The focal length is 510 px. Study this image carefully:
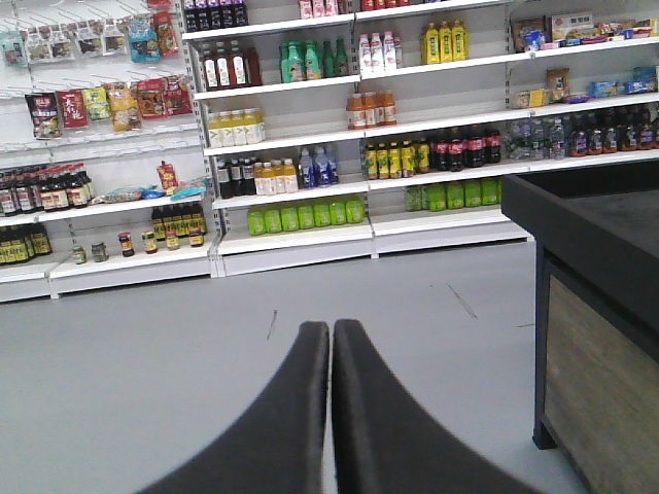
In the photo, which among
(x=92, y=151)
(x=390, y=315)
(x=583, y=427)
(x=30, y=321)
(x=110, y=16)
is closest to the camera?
(x=583, y=427)

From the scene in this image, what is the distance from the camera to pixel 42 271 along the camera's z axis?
2848 mm

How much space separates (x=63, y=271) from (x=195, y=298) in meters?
0.820

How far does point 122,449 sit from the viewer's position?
154.4 cm

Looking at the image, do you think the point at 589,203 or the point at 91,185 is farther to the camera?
the point at 91,185

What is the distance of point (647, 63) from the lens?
9.723ft

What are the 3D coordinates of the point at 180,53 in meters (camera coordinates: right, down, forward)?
(-0.826, -1.009, 2.878)

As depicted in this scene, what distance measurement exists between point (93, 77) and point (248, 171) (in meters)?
1.026

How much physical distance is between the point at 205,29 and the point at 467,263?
1802mm

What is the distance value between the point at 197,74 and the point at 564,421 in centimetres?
252.9

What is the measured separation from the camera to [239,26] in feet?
8.564

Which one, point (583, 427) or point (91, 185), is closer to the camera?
point (583, 427)

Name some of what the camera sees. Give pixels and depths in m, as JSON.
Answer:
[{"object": "stand", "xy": [592, 298], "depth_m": 0.987}]

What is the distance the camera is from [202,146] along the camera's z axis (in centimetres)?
302.2

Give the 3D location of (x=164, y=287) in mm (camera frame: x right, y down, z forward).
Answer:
(-893, 304, 2792)

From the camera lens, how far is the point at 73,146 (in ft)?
9.806

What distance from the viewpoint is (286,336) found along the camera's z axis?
2.105m

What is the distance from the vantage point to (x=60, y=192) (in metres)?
2.792
